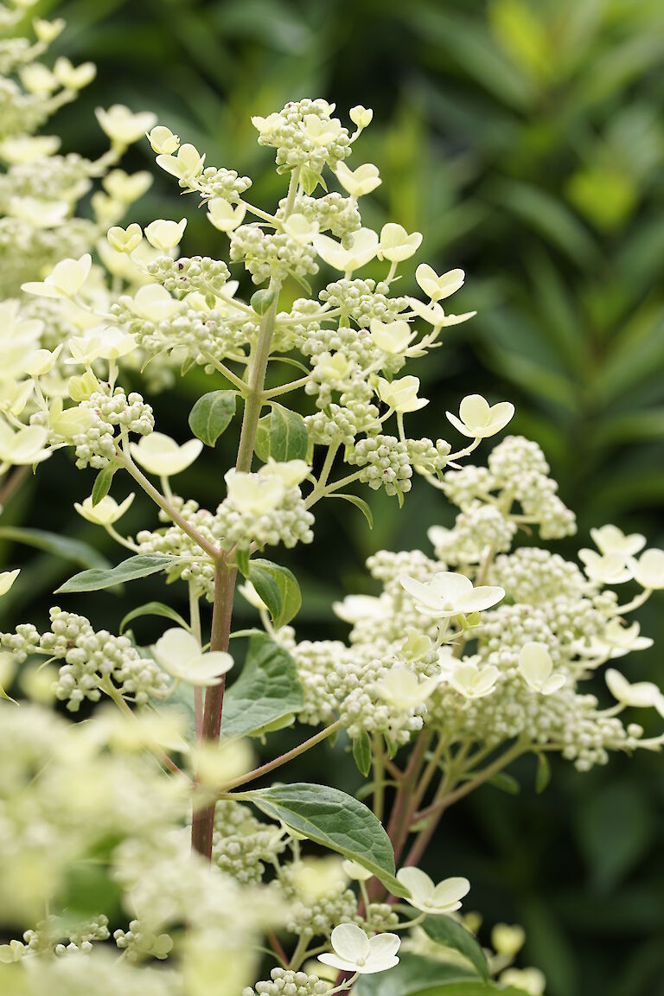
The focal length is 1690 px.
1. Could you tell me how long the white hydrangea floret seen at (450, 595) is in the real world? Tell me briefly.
Somewhere around 0.027 metres.
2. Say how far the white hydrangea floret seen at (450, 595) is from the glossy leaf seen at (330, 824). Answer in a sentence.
I'd say 0.069 metres.
